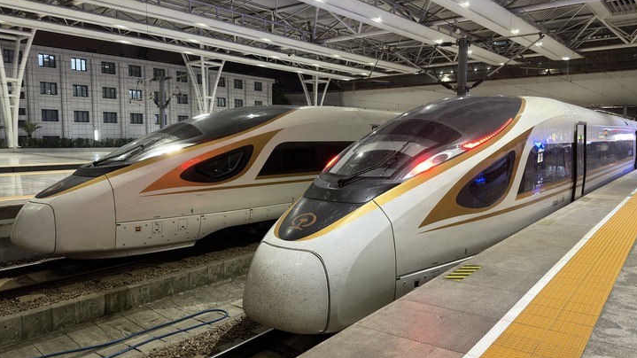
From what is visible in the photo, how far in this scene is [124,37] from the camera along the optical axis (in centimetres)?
2275

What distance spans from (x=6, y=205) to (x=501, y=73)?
37339 millimetres

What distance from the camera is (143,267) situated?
829 centimetres

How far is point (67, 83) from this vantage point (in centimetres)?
3699

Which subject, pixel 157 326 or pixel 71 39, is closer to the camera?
pixel 157 326

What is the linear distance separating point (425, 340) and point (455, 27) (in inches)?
818

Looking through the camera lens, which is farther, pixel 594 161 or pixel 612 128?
pixel 612 128

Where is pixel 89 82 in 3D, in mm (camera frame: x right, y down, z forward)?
(-18274, -7680, 38157)

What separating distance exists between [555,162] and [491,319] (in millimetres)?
4373

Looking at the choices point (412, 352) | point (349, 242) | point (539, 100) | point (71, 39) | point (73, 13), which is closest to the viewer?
point (412, 352)

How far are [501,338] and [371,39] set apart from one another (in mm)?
25743

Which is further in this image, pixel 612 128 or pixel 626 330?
pixel 612 128

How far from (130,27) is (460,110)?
18.2 m

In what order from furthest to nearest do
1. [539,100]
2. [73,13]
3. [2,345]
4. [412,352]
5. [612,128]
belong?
1. [73,13]
2. [612,128]
3. [539,100]
4. [2,345]
5. [412,352]

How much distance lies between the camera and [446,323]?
3.72 metres

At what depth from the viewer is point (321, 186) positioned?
216 inches

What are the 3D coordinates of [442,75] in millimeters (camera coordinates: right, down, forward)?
(10127, -8420, 39214)

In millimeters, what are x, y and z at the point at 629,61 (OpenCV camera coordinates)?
(21609, -8151, 33494)

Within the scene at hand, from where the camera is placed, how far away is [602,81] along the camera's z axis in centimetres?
3516

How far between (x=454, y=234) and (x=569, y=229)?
227 centimetres

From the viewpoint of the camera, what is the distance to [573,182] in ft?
28.0

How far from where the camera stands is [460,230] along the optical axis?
539cm

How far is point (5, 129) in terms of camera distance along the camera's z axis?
33.0 meters
